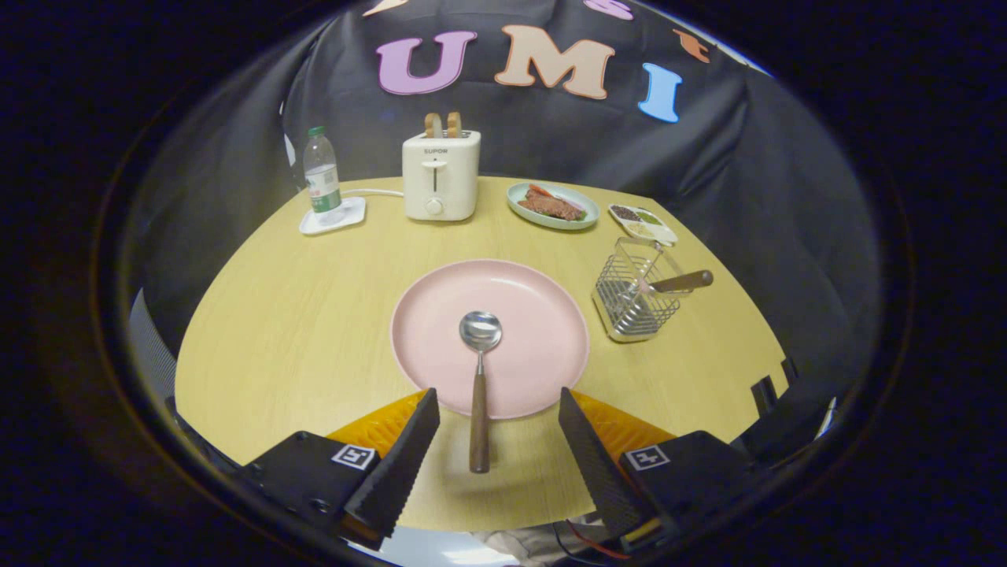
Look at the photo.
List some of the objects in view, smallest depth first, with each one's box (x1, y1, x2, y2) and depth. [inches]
spoon with wooden handle: [459, 311, 502, 473]; 10.5 in
metal wire basket: [592, 238, 690, 343]; 10.5 in
pink plate: [390, 259, 589, 419]; 10.7 in
plastic bottle: [304, 126, 344, 224]; 11.3 in
bread slice: [425, 113, 443, 139]; 13.8 in
white toaster: [402, 131, 481, 221]; 13.8 in
cooked meat: [518, 191, 581, 220]; 19.1 in
light green oval plate: [507, 182, 600, 231]; 21.2 in
white divided sauce dish: [608, 204, 678, 246]; 21.8 in

